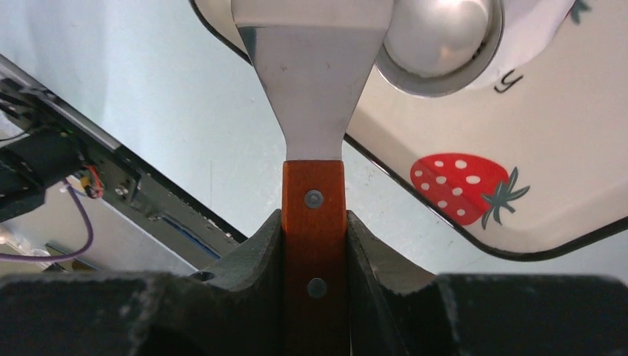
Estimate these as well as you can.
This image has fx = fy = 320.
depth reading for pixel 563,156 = 218mm
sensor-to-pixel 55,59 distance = 343mm
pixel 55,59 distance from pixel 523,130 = 454mm
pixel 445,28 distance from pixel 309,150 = 139mm
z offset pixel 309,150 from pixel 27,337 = 88mm
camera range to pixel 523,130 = 218mm
